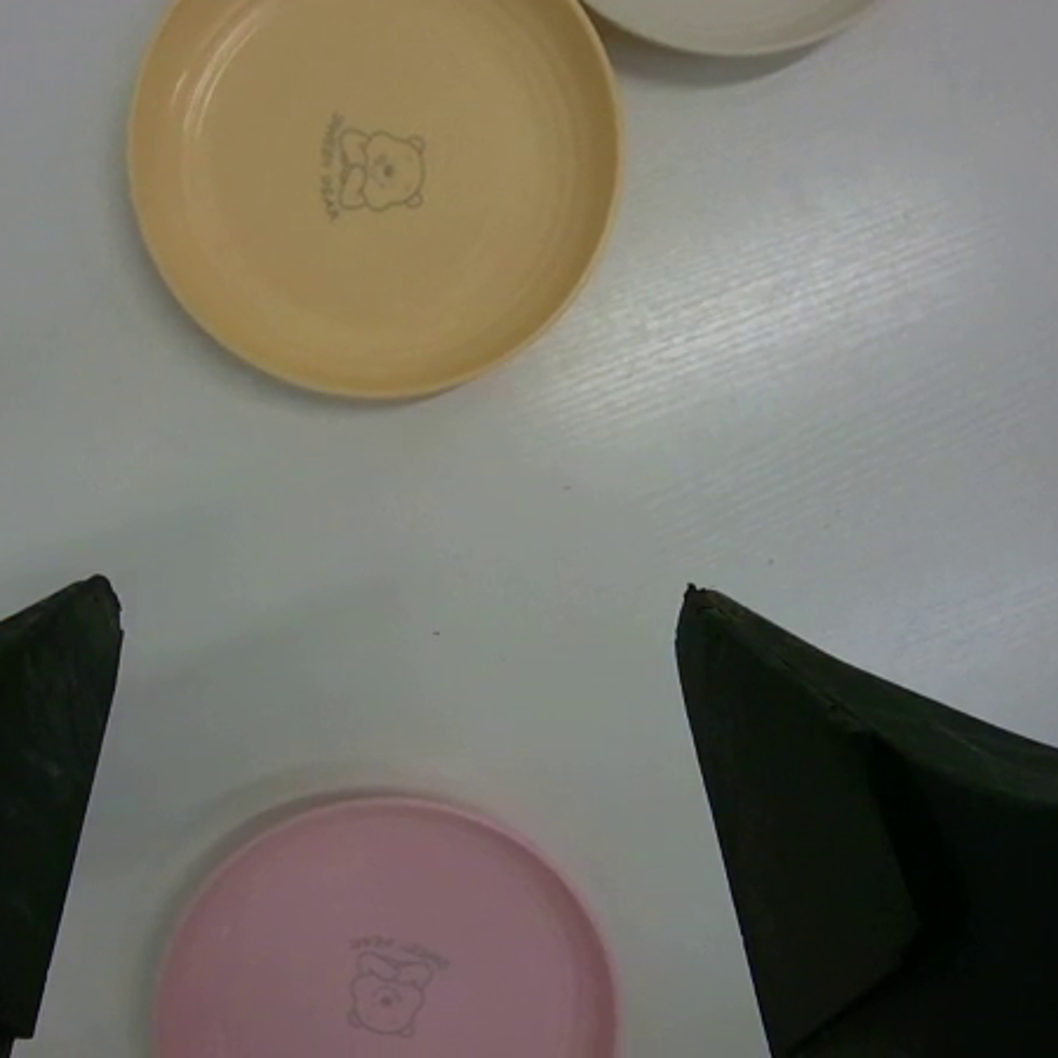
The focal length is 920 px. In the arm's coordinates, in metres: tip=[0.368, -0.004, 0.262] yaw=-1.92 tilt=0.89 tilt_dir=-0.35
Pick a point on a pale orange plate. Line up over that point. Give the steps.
Pale orange plate: at (375, 153)
Going straight down, the gripper lands at: (435, 547)
Gap right in the image ≈ -0.024 m
Gap up in the image ≈ 0.168 m
Image right, in the arm's axes = (cos(yaw), sin(yaw)) = (cos(-1.92), sin(-1.92)) = (-0.342, -0.940)
Image up, in the arm's axes = (-sin(yaw), cos(yaw)) = (0.940, -0.342)
Move = gap right * image right + gap up * image up = -0.024 * (-0.342, -0.940) + 0.168 * (0.940, -0.342) = (0.166, -0.035) m
Target = tip + move = (0.368, -0.004) + (0.166, -0.035) = (0.534, -0.039) m
Distance to move = sqrt(0.166^2 + (-0.035)^2) = 0.170 m
Already lined up (within 0.02 m)? 0.170 >= 0.02, so no
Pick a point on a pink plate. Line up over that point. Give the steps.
Pink plate: at (386, 929)
Going straight down, the gripper lands at: (435, 547)
Gap right in the image ≈ -0.024 m
Gap up in the image ≈ -0.168 m
Image right, in the arm's axes = (cos(yaw), sin(yaw)) = (cos(-1.92), sin(-1.92)) = (-0.342, -0.940)
Image up, in the arm's axes = (-sin(yaw), cos(yaw)) = (0.940, -0.342)
Move = gap right * image right + gap up * image up = -0.024 * (-0.342, -0.940) + (-0.168) * (0.940, -0.342) = (-0.150, 0.080) m
Target = tip + move = (0.368, -0.004) + (-0.150, 0.080) = (0.218, 0.076) m
Distance to move = sqrt((-0.150)^2 + 0.080^2) = 0.170 m
Already lined up (within 0.02 m)? 0.170 >= 0.02, so no
